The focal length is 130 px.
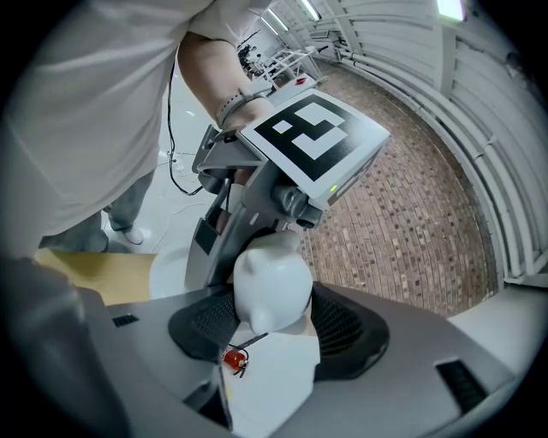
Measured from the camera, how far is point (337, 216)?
1251 mm

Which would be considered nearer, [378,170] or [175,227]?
[175,227]

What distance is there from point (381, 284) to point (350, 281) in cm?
27.7

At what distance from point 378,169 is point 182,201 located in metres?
1.737

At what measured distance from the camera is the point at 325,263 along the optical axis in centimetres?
120.7

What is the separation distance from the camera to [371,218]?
105.1 cm

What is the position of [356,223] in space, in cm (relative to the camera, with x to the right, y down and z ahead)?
(78.0, 3.3, 112.4)

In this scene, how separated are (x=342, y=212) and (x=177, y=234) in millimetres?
1383

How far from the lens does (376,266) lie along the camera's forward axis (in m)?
0.928

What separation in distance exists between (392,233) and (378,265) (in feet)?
0.998

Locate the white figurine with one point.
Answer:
(272, 287)

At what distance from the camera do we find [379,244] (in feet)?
3.136

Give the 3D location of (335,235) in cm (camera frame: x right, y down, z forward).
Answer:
(59.9, 15.5, 122.2)

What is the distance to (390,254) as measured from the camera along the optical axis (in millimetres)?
876

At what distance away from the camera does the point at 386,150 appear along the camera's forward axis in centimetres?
103.5

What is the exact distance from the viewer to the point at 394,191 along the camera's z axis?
0.954m

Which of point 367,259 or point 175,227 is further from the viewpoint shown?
point 367,259
